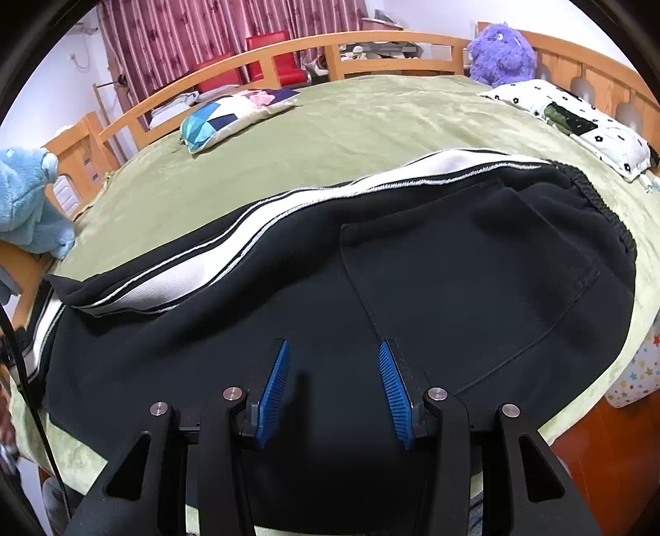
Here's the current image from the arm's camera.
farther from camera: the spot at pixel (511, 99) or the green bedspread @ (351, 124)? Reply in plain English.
Probably the spot at pixel (511, 99).
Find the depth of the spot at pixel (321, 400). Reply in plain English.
It's 136 mm away.
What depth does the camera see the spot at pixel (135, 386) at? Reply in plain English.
Roughly 152 mm from the viewpoint.
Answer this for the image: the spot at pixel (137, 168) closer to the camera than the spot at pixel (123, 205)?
no
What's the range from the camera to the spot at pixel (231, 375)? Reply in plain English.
Somewhere near 154 mm.
